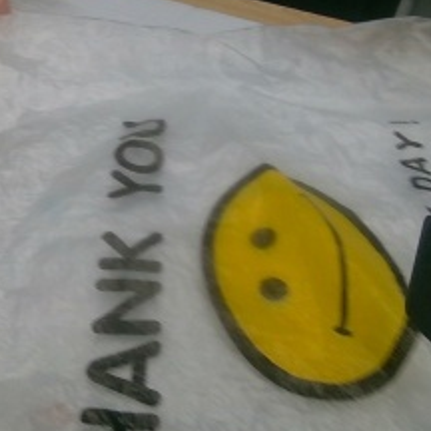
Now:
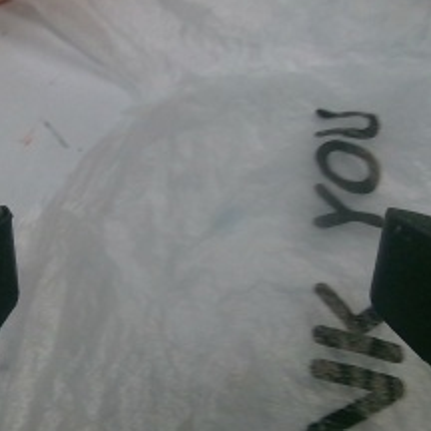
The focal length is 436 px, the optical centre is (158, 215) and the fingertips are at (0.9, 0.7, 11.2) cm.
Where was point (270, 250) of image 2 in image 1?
[73, 217]
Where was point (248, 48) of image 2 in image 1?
[74, 86]
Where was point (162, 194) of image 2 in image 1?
out of view
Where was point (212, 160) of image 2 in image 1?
[37, 166]
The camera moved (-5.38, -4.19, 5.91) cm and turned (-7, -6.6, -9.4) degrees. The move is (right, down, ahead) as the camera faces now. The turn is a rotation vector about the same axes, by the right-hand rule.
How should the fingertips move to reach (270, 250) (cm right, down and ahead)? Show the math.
In image 1: (73, 217)
Lens distortion: small
Without the rotation = (73, 217) rotated by (7, 6.6, 9.4) degrees = (129, 154)
Shift in x = 129 - 270 = -141 px
Pixels from centre = 129 - 158 = -29 px
Depth = (focal length * move right - pixels from centre * move ahead) / shift = (436 * (-5.38) - (-29) * 5.91) / (-141) = (-2345.68 - (-171.39)) / (-141) = -2174.29 / (-141) = 15.4 cm
Right of the camera = (x - centre x) * depth / focal length = (270 - 158) * 15.4 / 436 = 4.0 cm
Down from the camera = (y - centre y) * depth / focal length = (250 - 215) * 15.4 / 436 = 1.2 cm
Offset = (right, down, depth) - fingertips = (4.0, 1.2, 15.4) - (0.9, 0.7, 11.2) = (3.1, 0.5, 4.2) cm
Between the fingers? no
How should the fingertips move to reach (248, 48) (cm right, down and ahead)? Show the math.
In image 1: (74, 86)
Lens distortion: small
Without the rotation = (74, 86) rotated by (7, 6.6, 9.4) degrees = (150, 19)
Shift in x = 150 - 248 = -98 px
Pixels from centre = 150 - 158 = -8 px
Depth = (focal length * move right - pixels from centre * move ahead) / shift = (436 * (-5.38) - (-8) * 5.91) / (-98) = (-2345.68 - (-47.28)) / (-98) = -2298.4 / (-98) = 23.5 cm
Right of the camera = (x - centre x) * depth / focal length = (248 - 158) * 23.5 / 436 = 4.9 cm
Down from the camera = (y - centre y) * depth / focal length = (48 - 215) * 23.5 / 436 = -9.0 cm
Offset = (right, down, depth) - fingertips = (4.9, -9.0, 23.5) - (0.9, 0.7, 11.2) = (4.0, -9.7, 12.3) cm
Between the fingers? no
